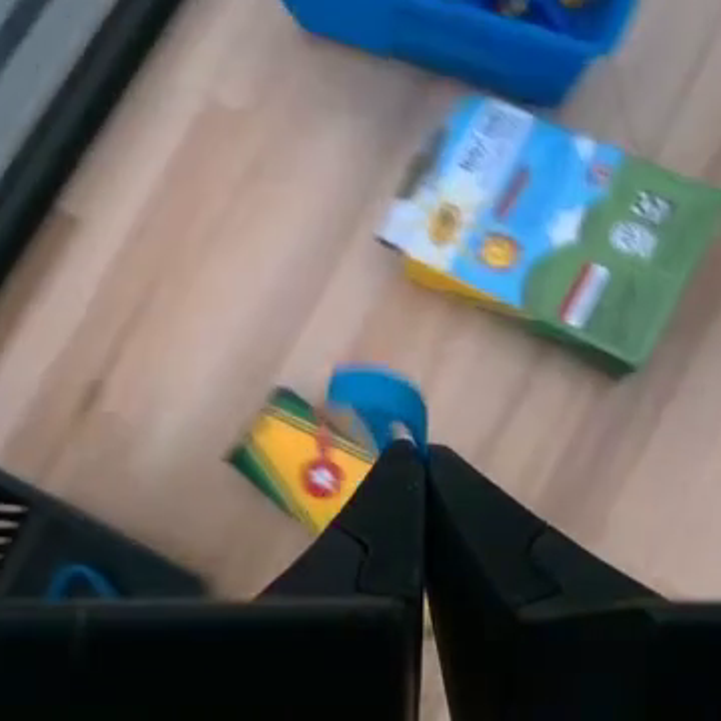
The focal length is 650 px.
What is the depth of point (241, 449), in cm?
24.7
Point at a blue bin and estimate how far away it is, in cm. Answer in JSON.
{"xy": [519, 59], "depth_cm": 23.9}
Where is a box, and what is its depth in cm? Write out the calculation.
Pixel: (545, 227)
Edge pixels: (413, 164), (684, 289)
Span in the image = √((684 - 413)² + (289 - 164)²) = 298 px
True span ≈ 10.8 cm
Depth = focal length × true span / span in the image = 650 × 10.8 / 298 = 23.6 cm
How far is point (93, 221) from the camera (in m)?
0.293
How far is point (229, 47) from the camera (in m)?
0.302
